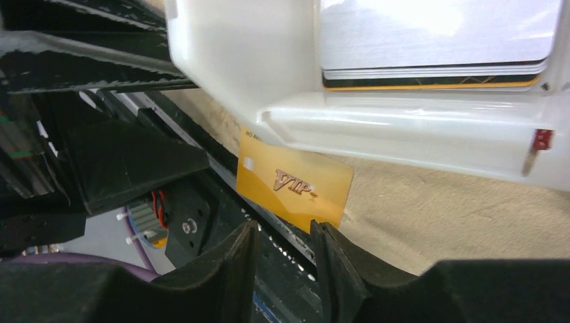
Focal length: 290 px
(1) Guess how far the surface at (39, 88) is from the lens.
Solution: around 3.7 inches
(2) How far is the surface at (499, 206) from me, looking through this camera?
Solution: around 4.8 inches
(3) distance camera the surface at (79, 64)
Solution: around 3.8 inches
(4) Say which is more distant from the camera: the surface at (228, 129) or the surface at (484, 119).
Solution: the surface at (228, 129)
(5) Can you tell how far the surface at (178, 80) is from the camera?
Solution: around 4.8 inches
